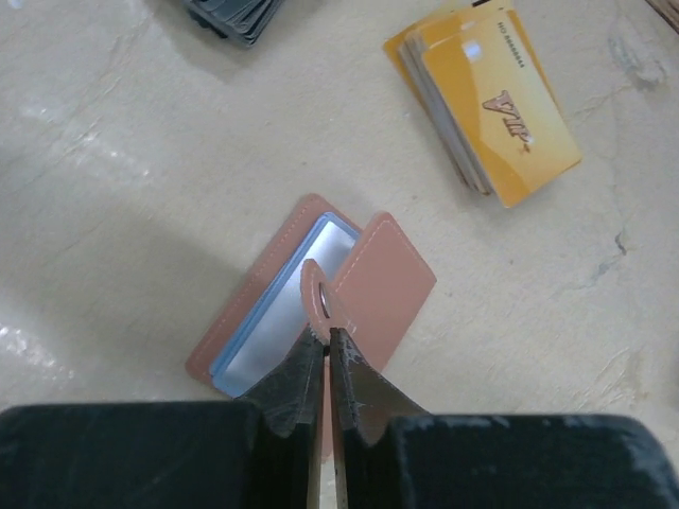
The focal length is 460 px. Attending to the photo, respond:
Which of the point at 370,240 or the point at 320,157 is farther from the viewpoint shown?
the point at 320,157

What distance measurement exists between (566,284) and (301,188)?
0.164 metres

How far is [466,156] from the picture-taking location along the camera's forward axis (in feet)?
0.772

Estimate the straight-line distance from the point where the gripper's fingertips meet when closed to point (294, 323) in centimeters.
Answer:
8.3

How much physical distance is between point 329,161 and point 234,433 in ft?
0.698

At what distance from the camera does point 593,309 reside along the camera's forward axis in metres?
0.274

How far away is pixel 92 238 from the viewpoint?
0.208 meters

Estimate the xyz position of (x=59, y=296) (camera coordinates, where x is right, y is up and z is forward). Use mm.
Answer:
(-126, -19, 204)

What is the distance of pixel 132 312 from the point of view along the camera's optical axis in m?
0.211

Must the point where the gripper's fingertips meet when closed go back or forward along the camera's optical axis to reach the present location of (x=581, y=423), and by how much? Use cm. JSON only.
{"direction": "back", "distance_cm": 11.4}

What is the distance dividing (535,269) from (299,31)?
183mm

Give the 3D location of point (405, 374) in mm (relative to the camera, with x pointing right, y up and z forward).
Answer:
(35, -64, 244)

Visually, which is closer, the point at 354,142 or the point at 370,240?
the point at 370,240

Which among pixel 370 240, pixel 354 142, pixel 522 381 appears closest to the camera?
pixel 370 240

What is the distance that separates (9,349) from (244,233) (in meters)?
0.115

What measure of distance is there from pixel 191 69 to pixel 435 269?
159 millimetres

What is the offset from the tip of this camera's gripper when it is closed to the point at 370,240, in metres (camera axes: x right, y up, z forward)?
(0.017, 0.034, 0.047)

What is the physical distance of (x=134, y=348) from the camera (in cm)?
21.1

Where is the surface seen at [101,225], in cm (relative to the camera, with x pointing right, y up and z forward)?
(-10.9, 1.3, 20.9)

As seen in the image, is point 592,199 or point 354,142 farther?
point 592,199

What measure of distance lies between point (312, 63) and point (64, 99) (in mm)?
118

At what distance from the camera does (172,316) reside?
21.5 cm

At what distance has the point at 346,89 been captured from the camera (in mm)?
240

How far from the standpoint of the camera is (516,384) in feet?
0.854

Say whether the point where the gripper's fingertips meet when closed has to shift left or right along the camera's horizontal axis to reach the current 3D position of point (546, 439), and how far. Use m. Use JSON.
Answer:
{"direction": "right", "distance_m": 0.018}

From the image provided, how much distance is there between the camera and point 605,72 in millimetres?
281

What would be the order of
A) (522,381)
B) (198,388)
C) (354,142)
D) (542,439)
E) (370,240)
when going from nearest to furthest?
(542,439) → (370,240) → (198,388) → (354,142) → (522,381)
